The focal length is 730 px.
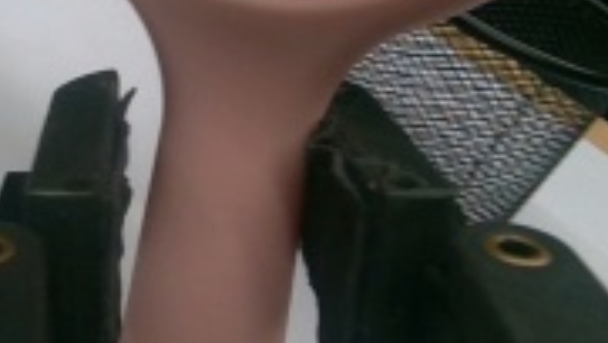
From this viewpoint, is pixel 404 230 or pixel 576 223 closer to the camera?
pixel 404 230

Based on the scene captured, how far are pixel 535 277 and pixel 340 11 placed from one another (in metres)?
0.030

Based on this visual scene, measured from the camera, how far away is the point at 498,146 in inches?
8.97

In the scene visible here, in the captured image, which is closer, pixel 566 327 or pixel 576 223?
pixel 566 327

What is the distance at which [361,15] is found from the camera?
0.245 feet

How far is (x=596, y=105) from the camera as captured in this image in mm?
226

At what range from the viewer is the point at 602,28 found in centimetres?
25.1

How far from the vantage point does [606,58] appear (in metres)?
0.237

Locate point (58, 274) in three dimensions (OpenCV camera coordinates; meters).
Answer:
(-0.023, 0.010, 0.066)

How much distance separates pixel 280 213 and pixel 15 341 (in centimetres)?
3.8

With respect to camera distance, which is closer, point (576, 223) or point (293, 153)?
point (293, 153)

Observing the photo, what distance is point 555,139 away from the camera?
0.762ft

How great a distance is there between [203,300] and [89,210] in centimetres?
2.3

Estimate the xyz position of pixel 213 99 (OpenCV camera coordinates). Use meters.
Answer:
(-0.010, -0.008, 0.078)

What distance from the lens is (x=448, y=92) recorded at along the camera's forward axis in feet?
0.718

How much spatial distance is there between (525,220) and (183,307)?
0.906 ft

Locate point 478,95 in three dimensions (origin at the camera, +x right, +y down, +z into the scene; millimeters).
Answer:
(47, -22, 217)

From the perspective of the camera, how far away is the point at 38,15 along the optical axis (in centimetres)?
29.2

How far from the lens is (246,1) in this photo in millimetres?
74

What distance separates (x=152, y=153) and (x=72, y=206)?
0.654ft
